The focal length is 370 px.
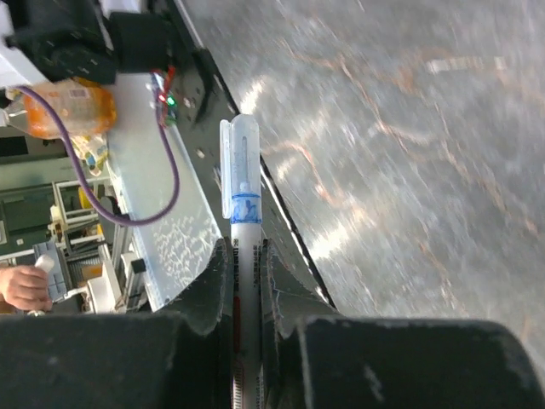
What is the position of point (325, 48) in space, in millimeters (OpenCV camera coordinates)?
(32, -95, 225)

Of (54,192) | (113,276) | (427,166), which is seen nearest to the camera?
(427,166)

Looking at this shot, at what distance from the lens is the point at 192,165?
0.429 meters

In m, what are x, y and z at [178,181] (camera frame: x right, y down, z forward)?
(-0.119, -0.028, 0.458)

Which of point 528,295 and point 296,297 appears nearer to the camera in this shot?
point 296,297

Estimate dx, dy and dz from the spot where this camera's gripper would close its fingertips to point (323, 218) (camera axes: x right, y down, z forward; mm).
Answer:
(44, -8, 108)

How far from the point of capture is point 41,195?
14.551 ft

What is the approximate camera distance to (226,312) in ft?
0.254

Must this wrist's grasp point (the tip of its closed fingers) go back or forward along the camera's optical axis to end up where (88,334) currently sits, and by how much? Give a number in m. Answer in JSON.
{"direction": "back", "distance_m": 0.117}

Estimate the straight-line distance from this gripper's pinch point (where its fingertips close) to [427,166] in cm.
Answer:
9.9

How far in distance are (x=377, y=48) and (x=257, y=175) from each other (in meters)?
0.110

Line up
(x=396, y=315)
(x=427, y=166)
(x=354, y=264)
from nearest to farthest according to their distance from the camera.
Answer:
1. (x=427, y=166)
2. (x=396, y=315)
3. (x=354, y=264)

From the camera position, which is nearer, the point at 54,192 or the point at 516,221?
the point at 516,221

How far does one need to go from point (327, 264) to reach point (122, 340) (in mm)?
239

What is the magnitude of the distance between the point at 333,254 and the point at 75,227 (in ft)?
14.492

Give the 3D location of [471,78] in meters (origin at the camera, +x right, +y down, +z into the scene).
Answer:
(0.084, -0.053, 0.160)

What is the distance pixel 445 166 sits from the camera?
0.580 feet

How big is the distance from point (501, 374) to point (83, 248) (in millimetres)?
4183

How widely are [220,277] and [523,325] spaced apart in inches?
5.51

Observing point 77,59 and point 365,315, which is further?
point 77,59

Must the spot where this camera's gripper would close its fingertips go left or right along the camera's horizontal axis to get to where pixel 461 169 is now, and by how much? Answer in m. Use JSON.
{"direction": "right", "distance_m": 0.095}

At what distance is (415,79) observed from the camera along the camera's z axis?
18.1 cm

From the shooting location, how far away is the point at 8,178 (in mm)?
4264

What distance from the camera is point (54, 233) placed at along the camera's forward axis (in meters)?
4.060

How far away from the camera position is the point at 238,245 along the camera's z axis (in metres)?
0.128

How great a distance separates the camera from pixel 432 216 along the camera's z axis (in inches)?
7.40

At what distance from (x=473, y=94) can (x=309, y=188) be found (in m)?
0.124
